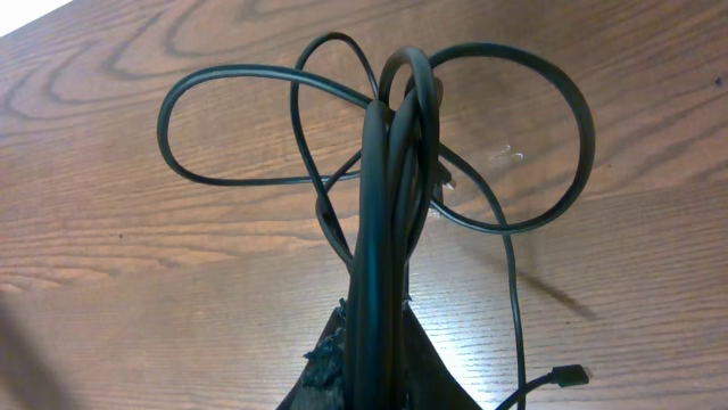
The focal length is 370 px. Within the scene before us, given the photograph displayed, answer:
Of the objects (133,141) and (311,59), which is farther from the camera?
(133,141)

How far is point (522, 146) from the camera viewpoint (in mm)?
293

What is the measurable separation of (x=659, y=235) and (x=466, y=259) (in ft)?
0.446

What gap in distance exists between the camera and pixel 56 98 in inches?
18.44

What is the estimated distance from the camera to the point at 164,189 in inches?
16.17

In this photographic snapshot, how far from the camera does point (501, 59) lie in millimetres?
300

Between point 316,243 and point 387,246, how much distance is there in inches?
11.27

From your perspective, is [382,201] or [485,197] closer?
[382,201]

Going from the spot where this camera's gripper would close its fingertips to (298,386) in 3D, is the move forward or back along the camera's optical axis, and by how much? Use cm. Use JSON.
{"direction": "back", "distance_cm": 3.1}

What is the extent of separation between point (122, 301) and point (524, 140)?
46.3 cm

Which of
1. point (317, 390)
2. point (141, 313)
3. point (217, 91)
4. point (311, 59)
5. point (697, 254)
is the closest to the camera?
point (317, 390)

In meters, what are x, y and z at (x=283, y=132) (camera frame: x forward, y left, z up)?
(0.362, 0.075, 0.069)

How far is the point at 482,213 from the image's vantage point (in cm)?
30.3

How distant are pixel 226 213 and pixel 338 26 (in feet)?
0.706

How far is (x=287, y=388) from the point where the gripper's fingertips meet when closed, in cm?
31.2

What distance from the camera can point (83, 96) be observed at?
1.485 ft

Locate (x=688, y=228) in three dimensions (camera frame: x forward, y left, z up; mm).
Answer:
(258, -232, -18)

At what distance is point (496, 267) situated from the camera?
299 millimetres

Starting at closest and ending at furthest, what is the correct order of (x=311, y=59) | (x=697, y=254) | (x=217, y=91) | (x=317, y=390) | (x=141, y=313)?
1. (x=317, y=390)
2. (x=697, y=254)
3. (x=311, y=59)
4. (x=217, y=91)
5. (x=141, y=313)

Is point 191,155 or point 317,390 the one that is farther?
point 191,155

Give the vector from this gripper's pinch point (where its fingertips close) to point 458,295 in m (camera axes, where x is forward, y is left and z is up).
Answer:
(0.214, -0.083, -0.042)

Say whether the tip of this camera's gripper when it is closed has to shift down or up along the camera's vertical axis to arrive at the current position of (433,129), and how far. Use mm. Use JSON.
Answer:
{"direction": "up", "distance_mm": 53}

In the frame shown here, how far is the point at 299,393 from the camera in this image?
0.061 metres

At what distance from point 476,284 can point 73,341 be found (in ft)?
1.609

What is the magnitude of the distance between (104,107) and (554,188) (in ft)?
1.628

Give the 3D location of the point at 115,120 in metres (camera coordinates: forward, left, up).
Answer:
(0.435, 0.291, 0.098)

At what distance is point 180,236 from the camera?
40.3cm
